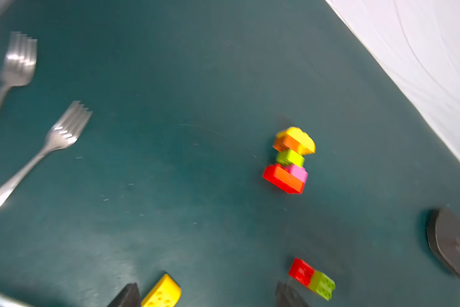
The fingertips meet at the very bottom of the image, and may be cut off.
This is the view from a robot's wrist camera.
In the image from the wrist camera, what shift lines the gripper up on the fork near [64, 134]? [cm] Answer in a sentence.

It needs 18.8 cm to the left and 0.7 cm up.

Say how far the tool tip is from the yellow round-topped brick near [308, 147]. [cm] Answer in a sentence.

The yellow round-topped brick near [308, 147] is 33.5 cm away.

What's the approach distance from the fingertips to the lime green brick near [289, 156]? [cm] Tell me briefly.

27.2 cm forward.

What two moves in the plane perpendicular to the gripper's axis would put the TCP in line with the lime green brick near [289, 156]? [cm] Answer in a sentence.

In the gripper's own frame, pointing the fingers straight at the lime green brick near [289, 156] calls for a shift of 13.1 cm to the right and 4.8 cm down.

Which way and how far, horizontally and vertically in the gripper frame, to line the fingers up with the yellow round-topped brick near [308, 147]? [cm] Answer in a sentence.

Aligning the claw with the yellow round-topped brick near [308, 147] in the end effector's frame takes 16.8 cm to the right and 3.8 cm down.

